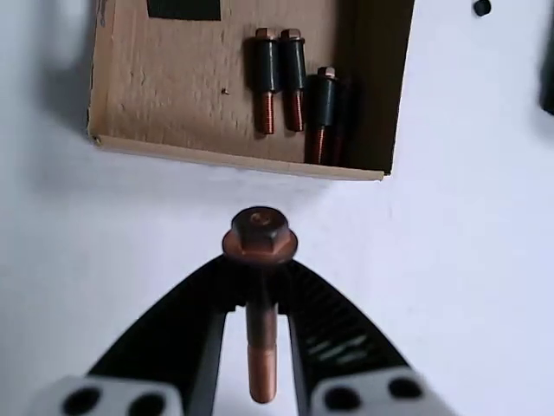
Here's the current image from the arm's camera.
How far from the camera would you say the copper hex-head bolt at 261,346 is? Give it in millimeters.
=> around 129 millimeters
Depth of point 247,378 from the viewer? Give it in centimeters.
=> around 30.6 centimeters
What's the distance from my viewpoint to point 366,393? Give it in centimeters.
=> around 7.5 centimeters
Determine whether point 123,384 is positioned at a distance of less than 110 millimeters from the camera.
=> yes
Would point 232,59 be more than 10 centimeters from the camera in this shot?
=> yes
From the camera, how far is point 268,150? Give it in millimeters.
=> around 307 millimeters
